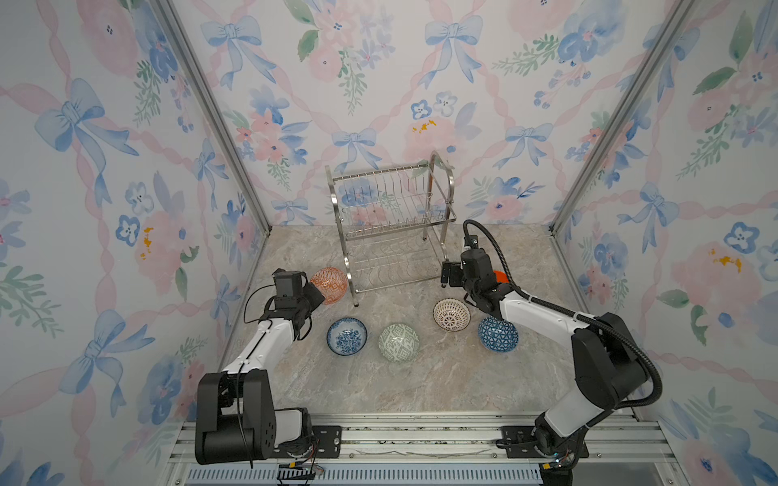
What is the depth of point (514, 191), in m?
1.130
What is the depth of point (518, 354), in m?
0.904
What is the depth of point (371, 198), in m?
1.151
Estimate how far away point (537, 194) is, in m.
1.138
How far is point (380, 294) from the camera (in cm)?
103.3
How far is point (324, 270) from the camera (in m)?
0.928
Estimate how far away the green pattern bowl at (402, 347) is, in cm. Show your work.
Edge pixels: (388, 361), (416, 333)
Actual size: about 11.5 cm
Size in the image = sqrt((416 - 388)^2 + (361 - 333)^2) = 40 px
Focal length: about 300 px
Distance from the camera = focal length * actual size / size in the image = 300 * 11.5 / 40 = 86.2 cm
